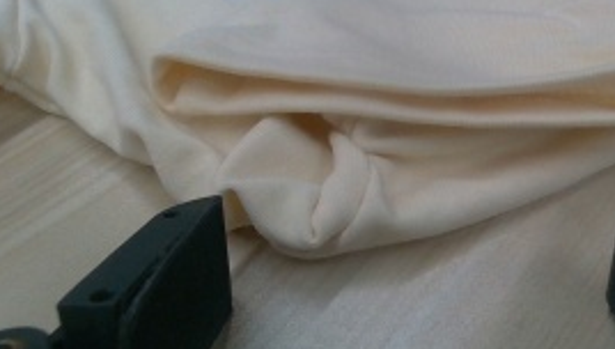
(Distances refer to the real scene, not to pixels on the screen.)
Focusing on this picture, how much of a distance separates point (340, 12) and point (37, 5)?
83mm

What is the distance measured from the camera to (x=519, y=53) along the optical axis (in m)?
0.124

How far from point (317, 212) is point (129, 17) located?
10.4 cm

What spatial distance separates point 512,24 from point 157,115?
0.096 metres

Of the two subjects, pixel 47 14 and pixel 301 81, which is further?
pixel 47 14

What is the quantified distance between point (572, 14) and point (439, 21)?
0.037 metres

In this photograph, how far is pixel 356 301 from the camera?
101 mm

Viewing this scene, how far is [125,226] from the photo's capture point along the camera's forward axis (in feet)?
0.390

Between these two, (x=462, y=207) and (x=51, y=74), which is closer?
(x=462, y=207)

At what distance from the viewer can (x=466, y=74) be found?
0.117m

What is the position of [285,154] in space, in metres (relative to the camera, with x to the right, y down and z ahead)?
(-0.004, -0.004, 0.110)

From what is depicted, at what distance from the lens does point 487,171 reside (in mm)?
106

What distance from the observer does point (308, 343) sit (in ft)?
0.317

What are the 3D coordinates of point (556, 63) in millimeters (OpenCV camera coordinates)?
(62, -28, 119)

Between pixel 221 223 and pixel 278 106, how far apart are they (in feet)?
0.113

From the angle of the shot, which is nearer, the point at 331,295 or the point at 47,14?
the point at 331,295

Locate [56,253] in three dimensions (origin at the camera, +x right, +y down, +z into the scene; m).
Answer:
(-0.055, 0.018, 0.116)

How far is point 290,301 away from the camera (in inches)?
4.03

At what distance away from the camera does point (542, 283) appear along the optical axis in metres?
0.098

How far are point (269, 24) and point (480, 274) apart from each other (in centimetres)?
8.1

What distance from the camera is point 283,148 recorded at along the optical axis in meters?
0.110
